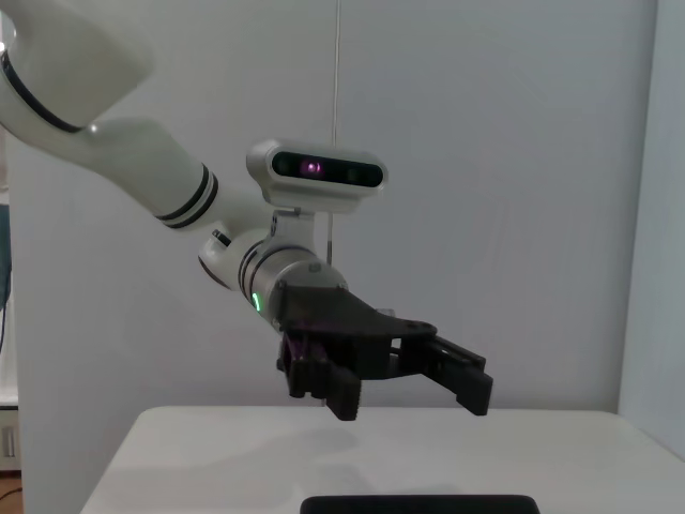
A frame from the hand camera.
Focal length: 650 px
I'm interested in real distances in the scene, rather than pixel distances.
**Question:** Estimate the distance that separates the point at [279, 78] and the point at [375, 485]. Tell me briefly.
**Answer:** Looks like 0.44 m.

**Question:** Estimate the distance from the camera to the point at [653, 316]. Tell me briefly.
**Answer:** Looks like 0.75 m.

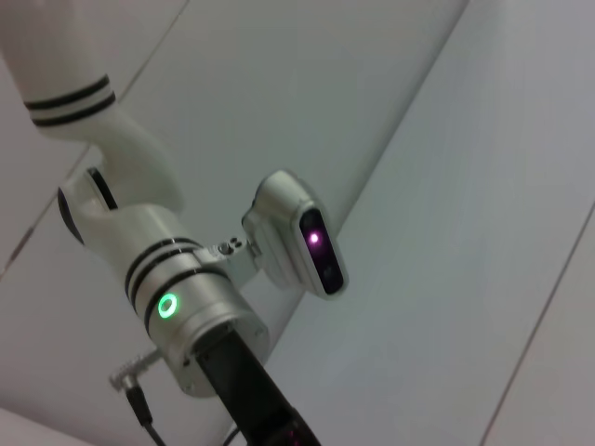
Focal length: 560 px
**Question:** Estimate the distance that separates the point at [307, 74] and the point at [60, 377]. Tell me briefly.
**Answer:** Looks like 0.49 m.

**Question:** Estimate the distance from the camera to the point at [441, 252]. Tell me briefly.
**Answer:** Looks like 0.62 m.

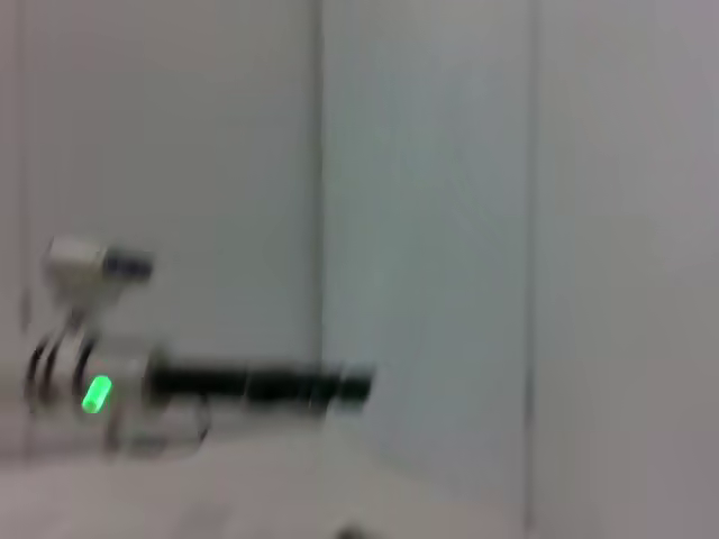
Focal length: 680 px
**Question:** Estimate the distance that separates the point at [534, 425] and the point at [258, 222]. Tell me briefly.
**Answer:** Looks like 0.44 m.

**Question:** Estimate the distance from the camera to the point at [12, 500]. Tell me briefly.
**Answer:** Looks like 0.65 m.

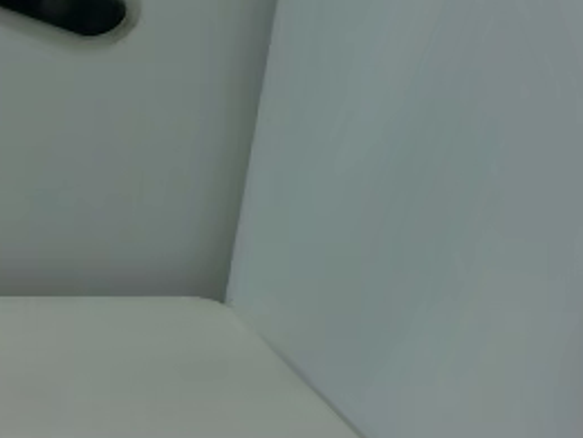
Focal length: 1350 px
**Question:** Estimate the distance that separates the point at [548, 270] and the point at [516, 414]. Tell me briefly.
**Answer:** Looks like 0.07 m.

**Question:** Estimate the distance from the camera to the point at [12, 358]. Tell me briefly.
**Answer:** Looks like 0.75 m.

